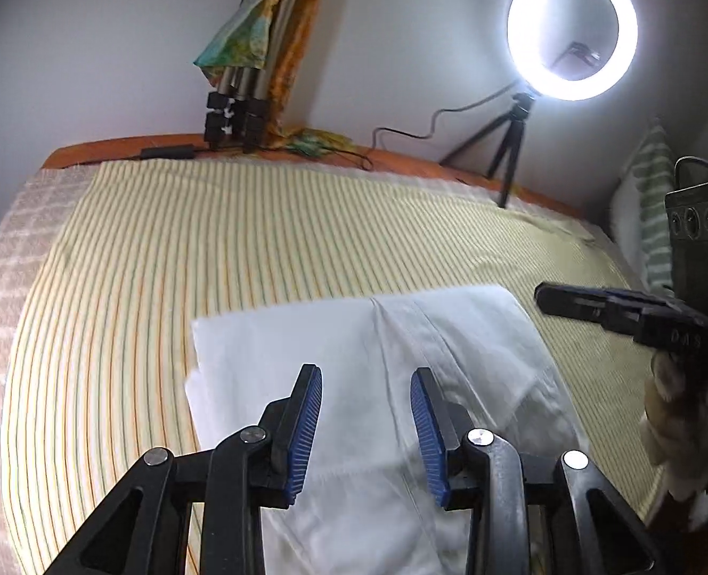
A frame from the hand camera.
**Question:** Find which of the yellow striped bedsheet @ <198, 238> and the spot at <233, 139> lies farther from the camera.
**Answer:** Probably the spot at <233, 139>.

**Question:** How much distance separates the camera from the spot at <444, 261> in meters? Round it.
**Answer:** Around 0.34 m.

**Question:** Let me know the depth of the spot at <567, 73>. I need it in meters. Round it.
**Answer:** It's roughly 0.37 m from the lens.

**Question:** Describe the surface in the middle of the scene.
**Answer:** It is a flat surface covered with a yellowish striped cloth.

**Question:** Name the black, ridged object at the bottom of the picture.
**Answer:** A robot gripper

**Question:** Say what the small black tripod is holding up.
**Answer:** The small black tripod is holding up a lit ring light.

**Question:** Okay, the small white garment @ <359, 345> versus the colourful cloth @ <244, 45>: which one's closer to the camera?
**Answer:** The small white garment is closer.

